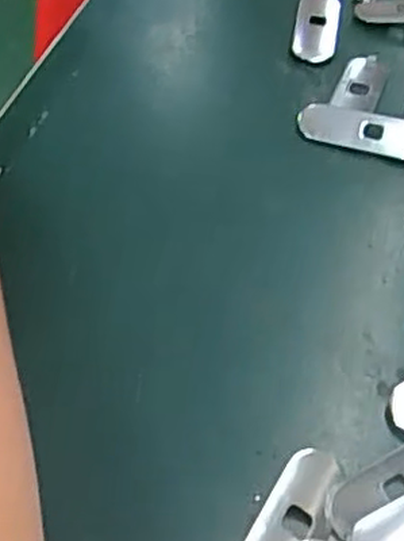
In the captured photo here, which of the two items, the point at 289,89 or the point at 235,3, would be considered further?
the point at 235,3

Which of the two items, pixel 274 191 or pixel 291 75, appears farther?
pixel 291 75

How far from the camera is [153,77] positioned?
351mm

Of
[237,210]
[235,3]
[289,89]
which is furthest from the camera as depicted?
[235,3]

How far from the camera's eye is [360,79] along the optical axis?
1.145 feet

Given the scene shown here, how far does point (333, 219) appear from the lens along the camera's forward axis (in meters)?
0.301

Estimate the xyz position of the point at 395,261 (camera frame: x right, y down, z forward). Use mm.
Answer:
(67, -3, 289)

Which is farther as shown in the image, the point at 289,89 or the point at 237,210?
the point at 289,89

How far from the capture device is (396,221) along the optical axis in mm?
298

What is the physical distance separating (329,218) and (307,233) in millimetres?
11

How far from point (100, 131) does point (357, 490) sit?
17.5 cm

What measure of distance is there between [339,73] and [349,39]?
0.085 feet

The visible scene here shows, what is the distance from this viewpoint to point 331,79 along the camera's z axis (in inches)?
13.77

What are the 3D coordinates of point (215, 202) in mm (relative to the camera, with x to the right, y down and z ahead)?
(5, -26, 311)

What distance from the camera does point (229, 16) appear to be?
378mm

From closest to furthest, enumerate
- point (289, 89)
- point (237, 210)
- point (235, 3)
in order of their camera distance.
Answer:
point (237, 210)
point (289, 89)
point (235, 3)

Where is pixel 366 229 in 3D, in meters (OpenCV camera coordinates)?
(0.059, -0.015, 0.297)

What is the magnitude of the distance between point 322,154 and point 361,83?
0.047m

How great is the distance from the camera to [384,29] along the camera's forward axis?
1.210 ft

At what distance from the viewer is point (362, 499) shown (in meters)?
0.235

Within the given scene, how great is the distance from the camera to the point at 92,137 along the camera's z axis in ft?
1.083

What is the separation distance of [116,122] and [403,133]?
0.380ft

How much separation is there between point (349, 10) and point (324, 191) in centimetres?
11.7
